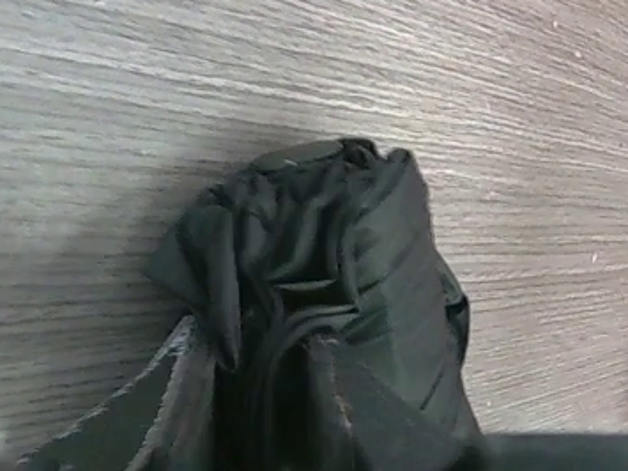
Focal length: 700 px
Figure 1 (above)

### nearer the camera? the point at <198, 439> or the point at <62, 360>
point at <198, 439>

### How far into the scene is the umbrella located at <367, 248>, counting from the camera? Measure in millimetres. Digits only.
148

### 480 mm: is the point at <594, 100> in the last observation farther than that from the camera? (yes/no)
No.

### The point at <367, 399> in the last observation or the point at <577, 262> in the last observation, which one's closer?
point at <367, 399> in the last observation

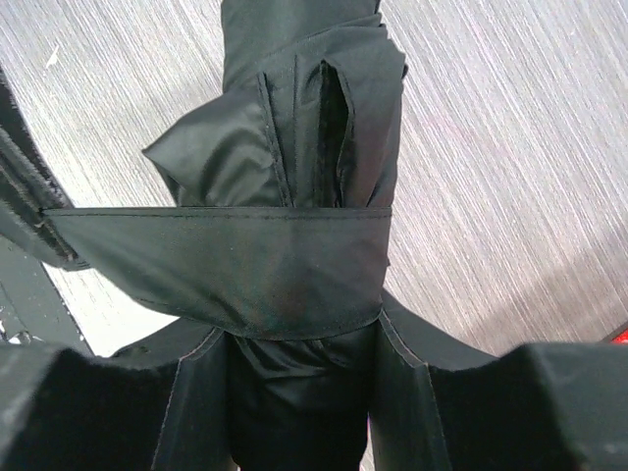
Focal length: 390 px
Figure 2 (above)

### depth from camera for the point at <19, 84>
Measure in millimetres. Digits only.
360

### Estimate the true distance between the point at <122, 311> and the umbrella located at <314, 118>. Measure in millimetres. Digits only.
351

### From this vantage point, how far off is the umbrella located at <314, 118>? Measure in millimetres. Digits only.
86

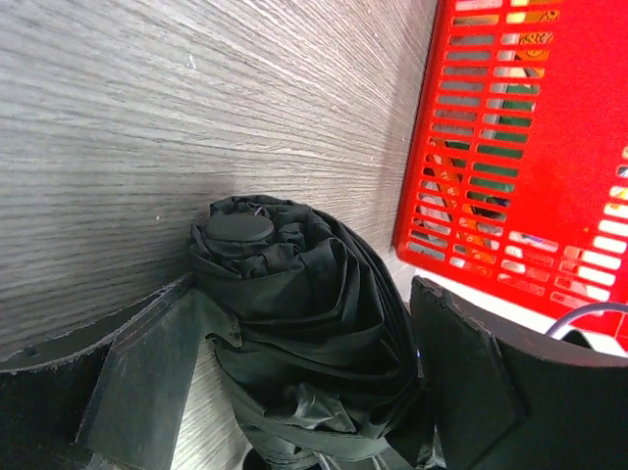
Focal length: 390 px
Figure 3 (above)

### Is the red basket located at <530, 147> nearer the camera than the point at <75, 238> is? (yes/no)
No.

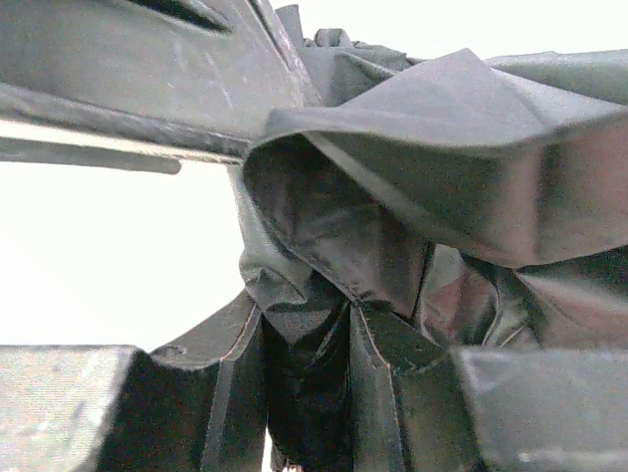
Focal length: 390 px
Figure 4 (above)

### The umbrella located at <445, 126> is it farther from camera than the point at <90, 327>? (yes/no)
No.

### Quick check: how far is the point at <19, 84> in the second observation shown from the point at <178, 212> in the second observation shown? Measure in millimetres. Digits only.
388

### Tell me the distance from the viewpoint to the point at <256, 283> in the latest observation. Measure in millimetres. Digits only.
100

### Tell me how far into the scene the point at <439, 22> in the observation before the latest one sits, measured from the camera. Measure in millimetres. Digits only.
388

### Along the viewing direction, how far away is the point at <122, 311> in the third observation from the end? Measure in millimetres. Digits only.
367

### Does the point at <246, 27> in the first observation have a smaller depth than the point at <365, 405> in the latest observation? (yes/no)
No.

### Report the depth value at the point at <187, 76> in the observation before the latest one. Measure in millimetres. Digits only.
124

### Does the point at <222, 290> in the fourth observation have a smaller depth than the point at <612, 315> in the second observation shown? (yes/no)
Yes.

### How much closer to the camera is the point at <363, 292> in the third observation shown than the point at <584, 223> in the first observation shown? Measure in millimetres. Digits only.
179

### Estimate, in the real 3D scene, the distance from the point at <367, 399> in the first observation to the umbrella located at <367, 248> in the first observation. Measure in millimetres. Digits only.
54

